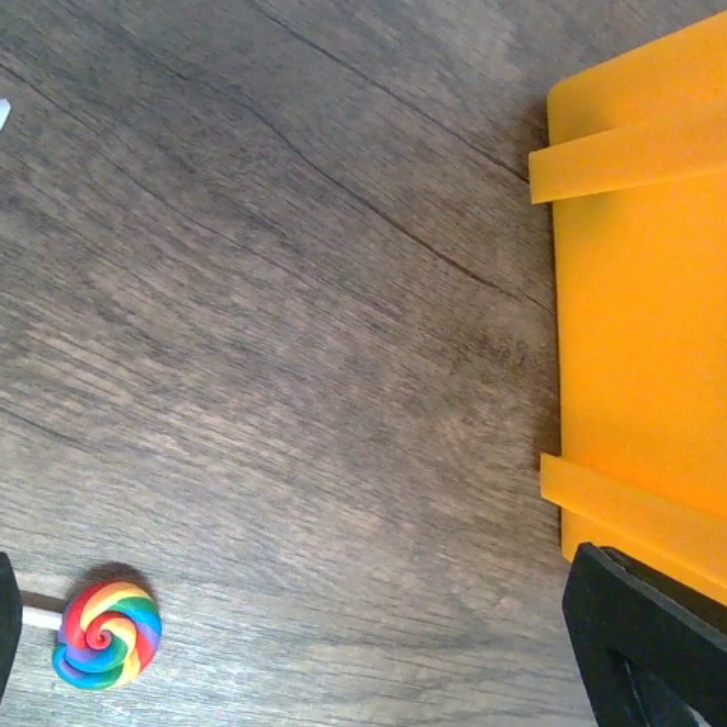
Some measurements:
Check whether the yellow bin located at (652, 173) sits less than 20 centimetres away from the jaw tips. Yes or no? yes
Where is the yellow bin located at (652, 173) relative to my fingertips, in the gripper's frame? 8.1 centimetres to the right, 5.6 centimetres up, 6.7 centimetres forward
